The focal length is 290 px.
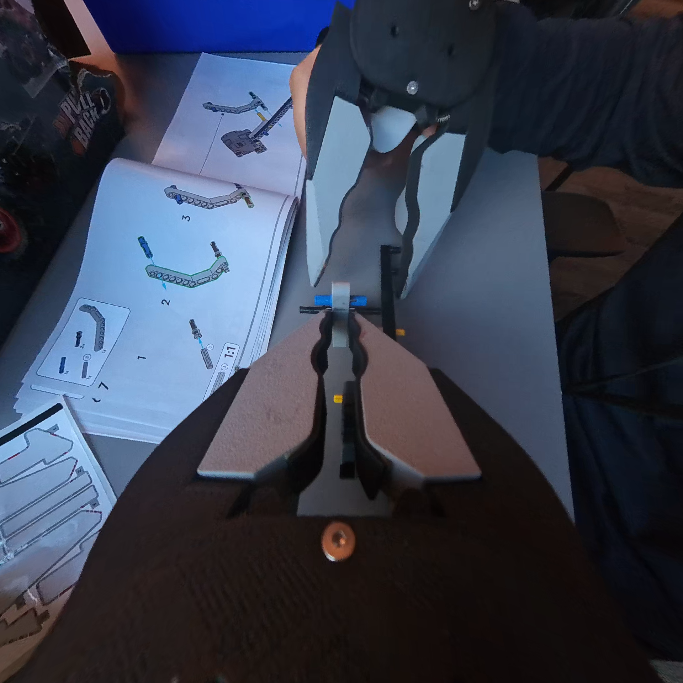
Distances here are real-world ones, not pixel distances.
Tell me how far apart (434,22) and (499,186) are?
0.579 ft

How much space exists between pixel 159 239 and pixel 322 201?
0.390 ft

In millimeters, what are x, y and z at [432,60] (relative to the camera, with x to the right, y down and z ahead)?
(45, -140, 143)

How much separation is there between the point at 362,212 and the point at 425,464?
0.754 ft

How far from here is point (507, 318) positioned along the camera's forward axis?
224mm

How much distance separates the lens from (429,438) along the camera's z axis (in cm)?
7.2

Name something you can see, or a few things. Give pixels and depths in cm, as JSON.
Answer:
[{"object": "dark set box", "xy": [55, 111], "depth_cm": 19.1}, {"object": "open instruction booklet", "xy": [177, 277], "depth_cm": 19.8}, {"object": "grey table", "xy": [480, 332], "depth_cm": 21.7}, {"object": "sticker sheet", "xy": [37, 499], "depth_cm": 15.3}, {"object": "grey bent beam", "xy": [340, 295], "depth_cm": 12.6}]

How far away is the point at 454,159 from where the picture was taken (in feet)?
0.546

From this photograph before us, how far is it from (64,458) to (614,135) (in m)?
0.497

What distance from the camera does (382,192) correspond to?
258 mm

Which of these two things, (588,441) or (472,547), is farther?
(588,441)

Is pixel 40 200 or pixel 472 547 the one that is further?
pixel 40 200

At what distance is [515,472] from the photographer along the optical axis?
65 millimetres

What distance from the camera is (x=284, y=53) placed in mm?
321

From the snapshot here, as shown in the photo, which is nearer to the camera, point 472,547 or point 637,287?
point 472,547

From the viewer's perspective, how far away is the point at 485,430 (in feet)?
0.244

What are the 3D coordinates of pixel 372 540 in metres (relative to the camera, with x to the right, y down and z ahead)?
(0.005, 0.035, 0.050)

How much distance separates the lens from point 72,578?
14.3 centimetres
